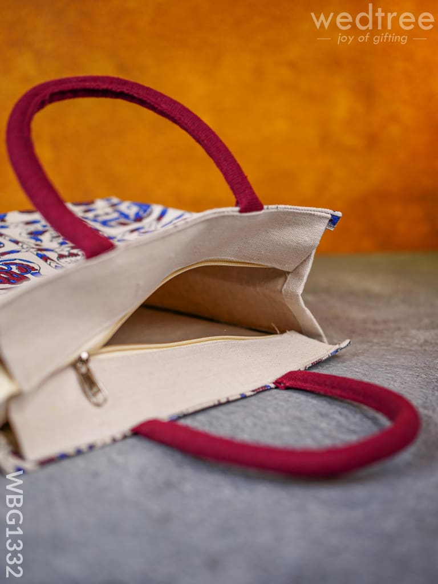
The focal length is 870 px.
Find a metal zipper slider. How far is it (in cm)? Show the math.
Pixel: (89, 381)
Edges: (78, 356), (100, 406)
Apparent span = √((100 - 78)² + (406 - 356)²) = 55 px
True span ≈ 3.5 cm
Depth = focal length × true span / apparent span = 870 × 3.5 / 55 = 55.4 cm
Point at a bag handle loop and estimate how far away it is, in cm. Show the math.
Pixel: (302, 457)
Edges: (134, 432), (419, 420)
Apparent span = √((419 - 134)² + (432 - 420)²) = 285 px
True span ≈ 16.4 cm
Depth = focal length × true span / apparent span = 870 × 16.4 / 285 = 50.1 cm
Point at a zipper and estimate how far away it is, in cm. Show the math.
Pixel: (99, 340)
Edges: (80, 379), (257, 263)
Apparent span = √((257 - 80)² + (379 - 263)²) = 212 px
True span ≈ 13.5 cm
Depth = focal length × true span / apparent span = 870 × 13.5 / 212 = 55.4 cm
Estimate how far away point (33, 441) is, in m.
0.52
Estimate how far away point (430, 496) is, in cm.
49.0
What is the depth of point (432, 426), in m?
0.57
